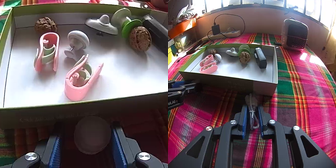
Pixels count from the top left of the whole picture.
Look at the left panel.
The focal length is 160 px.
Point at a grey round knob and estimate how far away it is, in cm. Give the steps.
Pixel: (92, 134)
Endpoints: (92, 115), (92, 154)
Size in the image = 154 - 115 = 39 px
Physical size ≈ 3.0 cm
Depth = focal length × physical size / size in the image = 160 × 3.0 / 39 = 12.3 cm
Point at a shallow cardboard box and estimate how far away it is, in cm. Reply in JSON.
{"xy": [45, 110], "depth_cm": 10.2}
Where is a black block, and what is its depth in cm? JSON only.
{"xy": [161, 35], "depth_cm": 19.3}
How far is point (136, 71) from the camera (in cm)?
17.8
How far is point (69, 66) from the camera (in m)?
0.167
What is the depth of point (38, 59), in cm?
14.6
